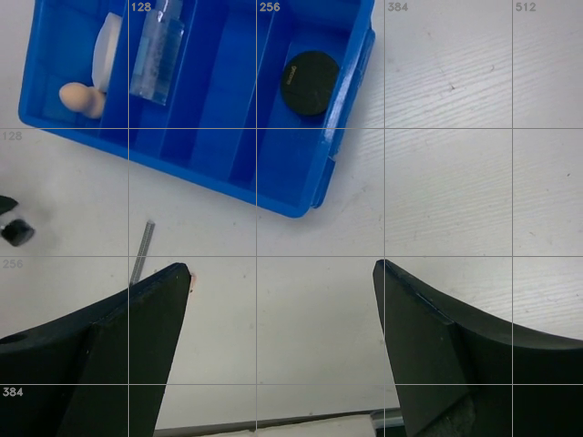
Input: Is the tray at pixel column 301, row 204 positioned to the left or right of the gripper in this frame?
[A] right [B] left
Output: A
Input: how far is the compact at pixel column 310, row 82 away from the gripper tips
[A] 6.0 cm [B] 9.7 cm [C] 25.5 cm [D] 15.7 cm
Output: C
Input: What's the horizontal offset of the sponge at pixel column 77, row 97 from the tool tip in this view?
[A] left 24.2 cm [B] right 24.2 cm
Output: A
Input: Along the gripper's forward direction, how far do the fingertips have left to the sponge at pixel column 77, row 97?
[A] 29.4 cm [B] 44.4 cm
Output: A
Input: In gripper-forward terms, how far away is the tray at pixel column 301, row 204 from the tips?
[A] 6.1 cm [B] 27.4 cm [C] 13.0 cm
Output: C
